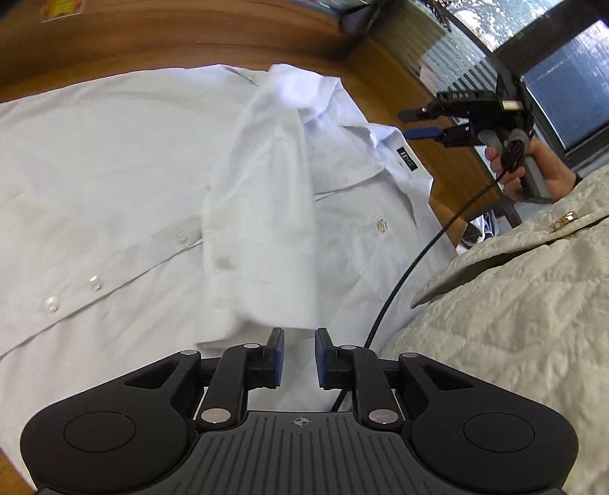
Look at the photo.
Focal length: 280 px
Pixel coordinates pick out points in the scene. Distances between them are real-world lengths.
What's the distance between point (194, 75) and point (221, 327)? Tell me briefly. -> My estimate is 0.336 metres.
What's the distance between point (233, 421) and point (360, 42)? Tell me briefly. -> My estimate is 0.877 metres.
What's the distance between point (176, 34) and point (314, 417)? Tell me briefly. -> My estimate is 0.517 metres.
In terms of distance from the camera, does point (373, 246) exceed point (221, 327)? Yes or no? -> Yes
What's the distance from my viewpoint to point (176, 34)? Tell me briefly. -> 0.312 metres.
